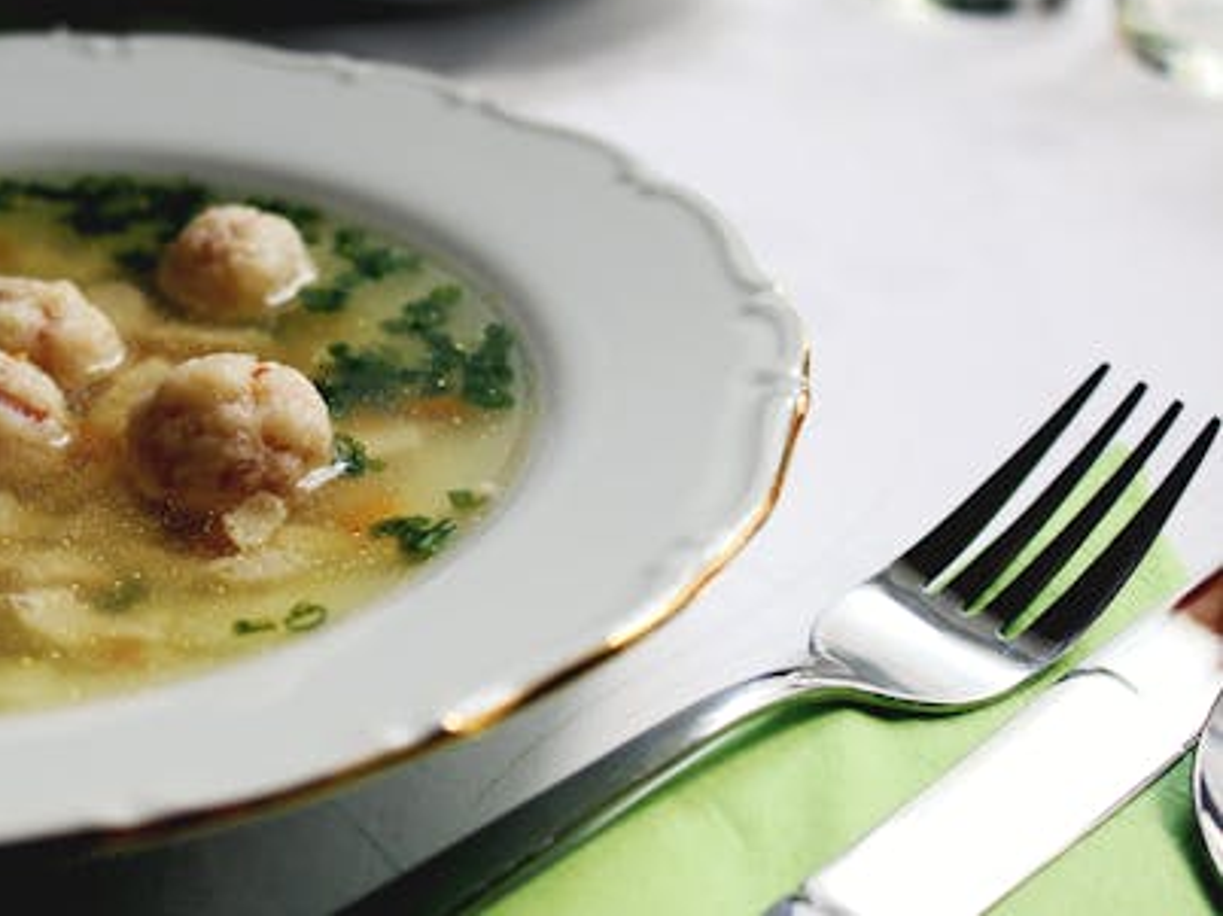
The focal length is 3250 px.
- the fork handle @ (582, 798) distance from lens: 401 mm
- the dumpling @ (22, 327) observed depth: 466 mm
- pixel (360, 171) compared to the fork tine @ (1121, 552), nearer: the fork tine @ (1121, 552)
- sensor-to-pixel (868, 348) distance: 532 mm
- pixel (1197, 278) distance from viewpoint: 555 mm
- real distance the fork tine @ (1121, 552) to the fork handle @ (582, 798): 89 mm
